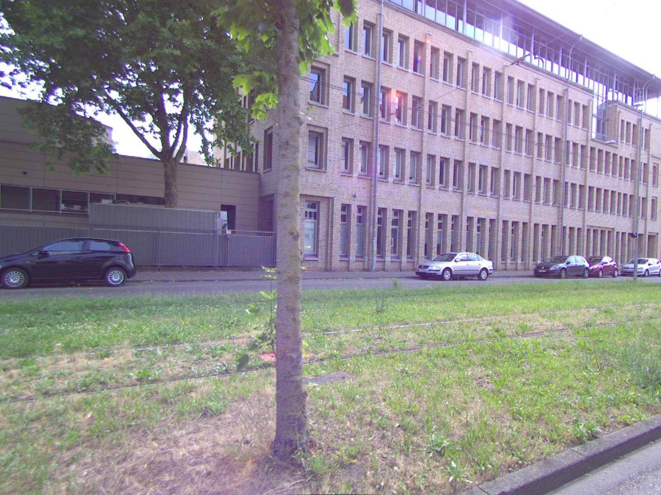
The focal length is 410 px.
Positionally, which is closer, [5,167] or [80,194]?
[5,167]

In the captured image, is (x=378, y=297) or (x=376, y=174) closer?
(x=378, y=297)

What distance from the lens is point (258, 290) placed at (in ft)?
8.90

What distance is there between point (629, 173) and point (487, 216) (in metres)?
20.9

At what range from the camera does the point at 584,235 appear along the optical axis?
117 feet

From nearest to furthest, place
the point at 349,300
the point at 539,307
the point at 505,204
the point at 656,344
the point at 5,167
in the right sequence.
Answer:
the point at 656,344
the point at 349,300
the point at 539,307
the point at 5,167
the point at 505,204

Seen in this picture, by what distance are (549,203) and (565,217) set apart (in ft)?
8.32

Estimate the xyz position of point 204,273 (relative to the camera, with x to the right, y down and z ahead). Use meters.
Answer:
(-5.14, 1.04, 16.75)

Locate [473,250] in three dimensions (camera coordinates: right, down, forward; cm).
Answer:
(986, 21, 2790)

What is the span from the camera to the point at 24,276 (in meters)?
11.8

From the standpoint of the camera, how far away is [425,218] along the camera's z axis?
2616cm

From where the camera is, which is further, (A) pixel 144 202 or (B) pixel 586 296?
(A) pixel 144 202

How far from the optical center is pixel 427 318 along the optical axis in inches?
303

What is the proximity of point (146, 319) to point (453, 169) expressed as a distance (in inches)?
963

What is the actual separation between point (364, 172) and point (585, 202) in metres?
23.8

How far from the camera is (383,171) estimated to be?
79.1ft

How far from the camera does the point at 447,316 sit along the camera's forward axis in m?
8.42

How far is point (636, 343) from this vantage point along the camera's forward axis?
246 inches

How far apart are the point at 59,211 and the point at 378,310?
16896 millimetres

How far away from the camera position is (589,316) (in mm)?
8716

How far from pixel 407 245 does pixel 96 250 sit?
17.8 metres

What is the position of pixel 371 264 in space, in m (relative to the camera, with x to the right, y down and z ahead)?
(2.35, 0.92, 23.24)

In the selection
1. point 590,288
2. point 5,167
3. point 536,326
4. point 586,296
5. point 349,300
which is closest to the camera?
point 536,326
